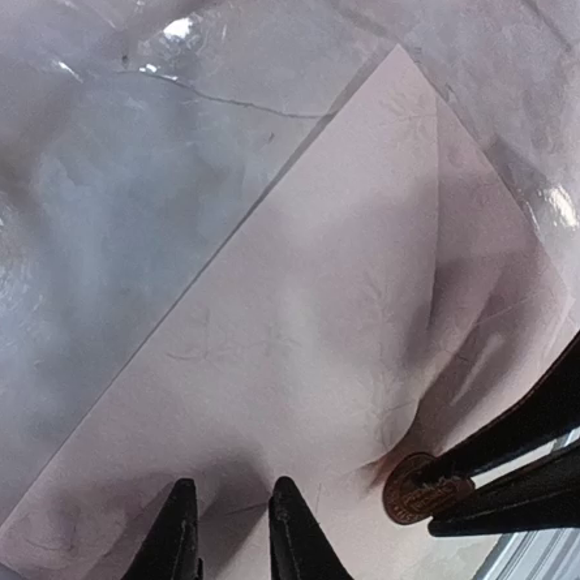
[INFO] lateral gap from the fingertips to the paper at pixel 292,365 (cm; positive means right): 1.4
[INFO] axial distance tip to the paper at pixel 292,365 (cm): 2.1
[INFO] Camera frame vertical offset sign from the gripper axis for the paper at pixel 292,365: up
